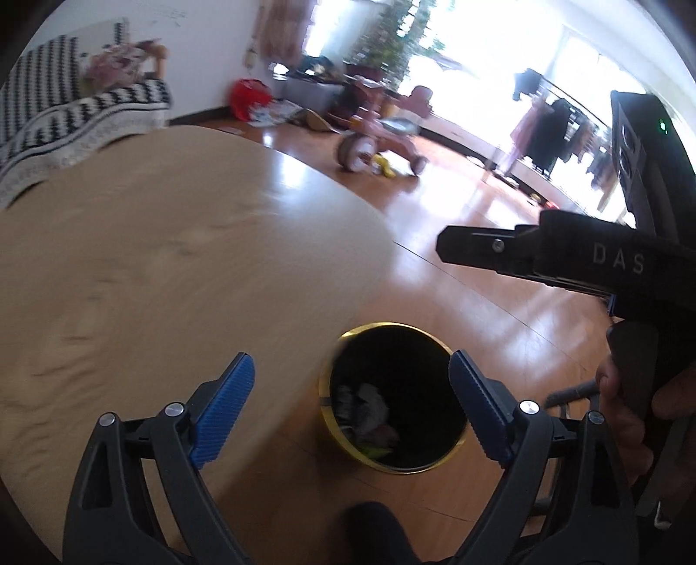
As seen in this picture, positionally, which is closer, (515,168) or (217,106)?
(217,106)

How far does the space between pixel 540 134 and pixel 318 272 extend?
2320mm

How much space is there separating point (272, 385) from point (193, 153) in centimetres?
34.2

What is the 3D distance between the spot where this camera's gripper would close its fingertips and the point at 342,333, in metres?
0.05

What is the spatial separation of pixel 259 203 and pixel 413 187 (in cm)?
139.4

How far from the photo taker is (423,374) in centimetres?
48.1

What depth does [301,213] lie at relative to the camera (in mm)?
259

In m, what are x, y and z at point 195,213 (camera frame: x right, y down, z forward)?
(-0.148, -0.066, 0.221)

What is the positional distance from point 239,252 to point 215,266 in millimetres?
24

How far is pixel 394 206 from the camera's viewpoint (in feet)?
4.10

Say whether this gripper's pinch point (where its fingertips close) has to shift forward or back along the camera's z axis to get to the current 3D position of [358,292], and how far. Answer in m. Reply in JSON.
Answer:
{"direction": "forward", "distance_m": 0.077}

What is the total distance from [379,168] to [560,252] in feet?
5.16

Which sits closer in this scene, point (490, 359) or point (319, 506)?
point (319, 506)

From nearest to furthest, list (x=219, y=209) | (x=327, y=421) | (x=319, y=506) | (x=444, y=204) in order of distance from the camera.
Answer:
(x=219, y=209) → (x=327, y=421) → (x=319, y=506) → (x=444, y=204)

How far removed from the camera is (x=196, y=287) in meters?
0.17

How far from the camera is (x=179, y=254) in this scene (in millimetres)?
183

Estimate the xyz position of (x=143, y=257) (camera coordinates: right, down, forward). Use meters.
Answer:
(-0.168, -0.020, 0.171)

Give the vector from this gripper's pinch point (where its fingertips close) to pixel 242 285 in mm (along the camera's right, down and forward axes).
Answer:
(-77, -32, 52)

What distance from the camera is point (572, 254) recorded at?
6.1 cm

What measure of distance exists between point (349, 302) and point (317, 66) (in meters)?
2.69

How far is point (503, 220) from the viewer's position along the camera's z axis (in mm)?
1601

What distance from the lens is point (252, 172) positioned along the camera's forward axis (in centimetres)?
29.3

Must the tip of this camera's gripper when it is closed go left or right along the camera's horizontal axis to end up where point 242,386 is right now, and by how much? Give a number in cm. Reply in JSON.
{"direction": "left", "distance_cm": 4.2}

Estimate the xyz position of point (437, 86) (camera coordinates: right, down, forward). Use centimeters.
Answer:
(94.5, -209.1, 218.8)

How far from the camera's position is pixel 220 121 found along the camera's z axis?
5.314 feet

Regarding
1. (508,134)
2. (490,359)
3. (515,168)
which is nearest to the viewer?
(490,359)

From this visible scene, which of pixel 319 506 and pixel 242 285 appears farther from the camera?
pixel 319 506
